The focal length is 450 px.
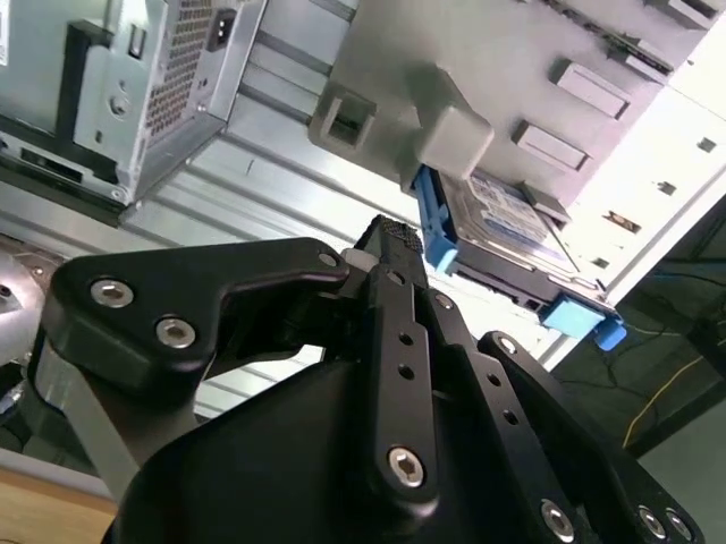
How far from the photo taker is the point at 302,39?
1.038 ft

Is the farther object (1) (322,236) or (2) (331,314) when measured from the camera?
(1) (322,236)

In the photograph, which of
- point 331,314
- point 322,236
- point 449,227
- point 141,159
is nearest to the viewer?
point 331,314

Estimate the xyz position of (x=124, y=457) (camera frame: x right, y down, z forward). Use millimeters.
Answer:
(-34, 27, 64)

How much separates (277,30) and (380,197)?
0.482 ft

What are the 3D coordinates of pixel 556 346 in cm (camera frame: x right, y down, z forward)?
(20.0, 8.0, 45.9)

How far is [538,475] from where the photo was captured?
2.96 inches

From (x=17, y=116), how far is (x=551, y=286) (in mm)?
266

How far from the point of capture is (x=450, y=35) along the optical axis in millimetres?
305

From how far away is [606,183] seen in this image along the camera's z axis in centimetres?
36.3

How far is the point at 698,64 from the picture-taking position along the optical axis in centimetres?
31.5

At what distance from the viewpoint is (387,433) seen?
6.9 cm

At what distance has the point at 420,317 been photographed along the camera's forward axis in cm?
12.6

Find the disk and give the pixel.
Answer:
(511,227)

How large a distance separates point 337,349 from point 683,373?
6.066 ft

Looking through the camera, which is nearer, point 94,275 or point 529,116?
point 94,275

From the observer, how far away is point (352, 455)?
7.0 centimetres

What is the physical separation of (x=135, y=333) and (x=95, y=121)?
0.153 m
